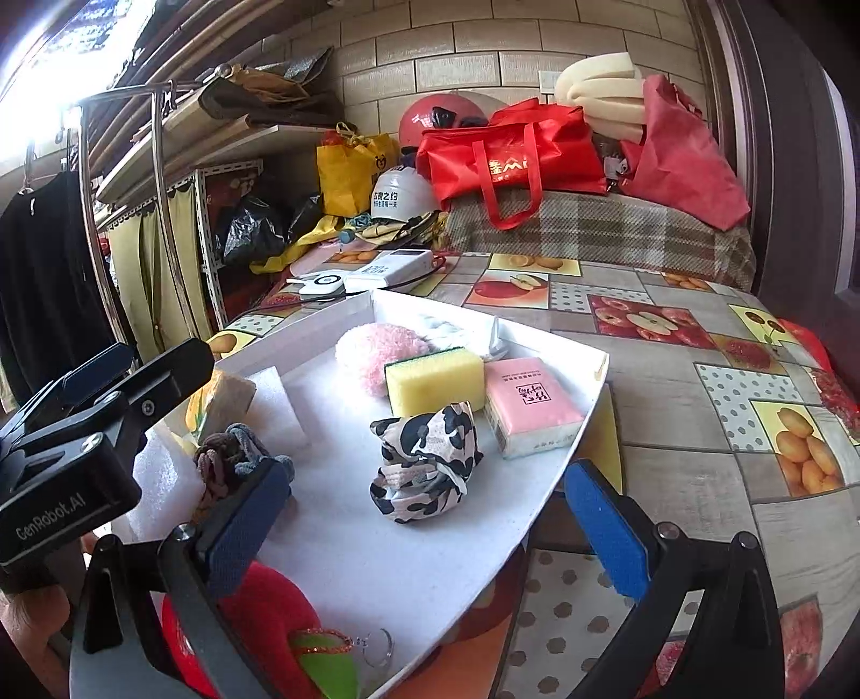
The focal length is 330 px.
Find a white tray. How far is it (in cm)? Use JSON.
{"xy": [336, 556], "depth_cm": 14.1}
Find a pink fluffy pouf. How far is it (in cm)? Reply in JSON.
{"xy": [371, 349], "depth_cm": 23.3}
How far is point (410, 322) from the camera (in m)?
0.31
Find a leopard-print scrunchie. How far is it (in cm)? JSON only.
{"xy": [424, 462], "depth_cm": 15.0}
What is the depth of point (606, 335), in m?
0.31
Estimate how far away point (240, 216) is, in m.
0.85
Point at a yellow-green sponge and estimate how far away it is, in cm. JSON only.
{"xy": [435, 379], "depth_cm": 20.0}
